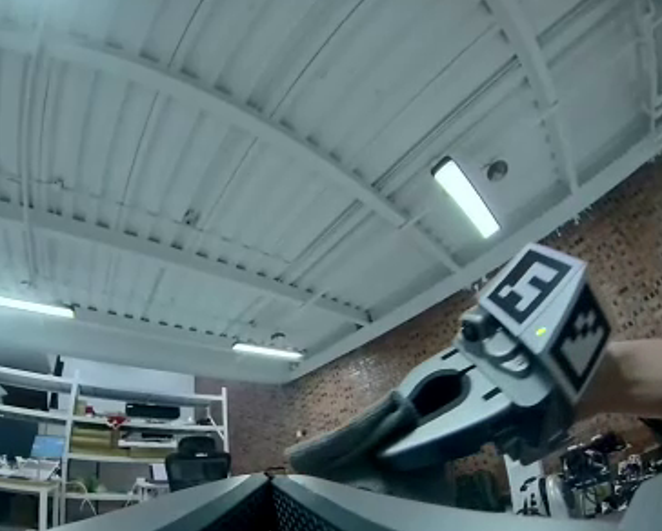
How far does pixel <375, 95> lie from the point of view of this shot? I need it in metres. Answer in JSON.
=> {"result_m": 2.10}
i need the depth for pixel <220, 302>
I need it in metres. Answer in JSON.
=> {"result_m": 3.60}
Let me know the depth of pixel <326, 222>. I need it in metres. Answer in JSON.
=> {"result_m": 2.97}
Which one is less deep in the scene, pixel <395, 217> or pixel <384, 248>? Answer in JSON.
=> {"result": "pixel <395, 217>"}
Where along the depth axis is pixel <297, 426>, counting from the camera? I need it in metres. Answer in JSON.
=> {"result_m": 4.70}
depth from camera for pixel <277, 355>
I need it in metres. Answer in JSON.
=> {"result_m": 4.23}
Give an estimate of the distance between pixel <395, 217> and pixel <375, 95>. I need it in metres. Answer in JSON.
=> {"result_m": 1.17}
